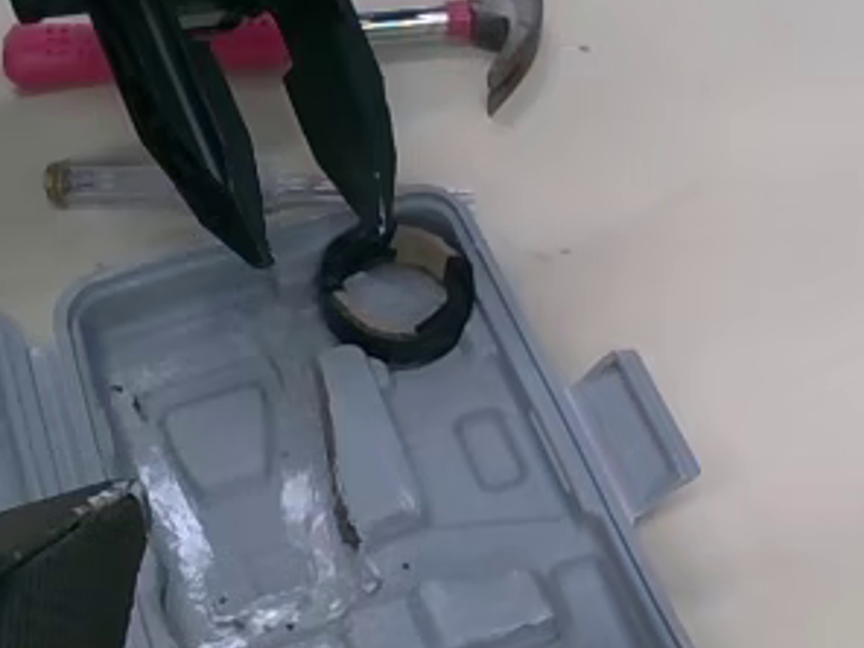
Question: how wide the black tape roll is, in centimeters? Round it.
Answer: About 4 centimeters.

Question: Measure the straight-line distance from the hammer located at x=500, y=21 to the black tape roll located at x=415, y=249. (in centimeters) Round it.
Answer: About 10 centimeters.

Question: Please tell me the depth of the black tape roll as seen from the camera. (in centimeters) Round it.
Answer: About 33 centimeters.

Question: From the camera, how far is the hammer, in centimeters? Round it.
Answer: About 38 centimeters.

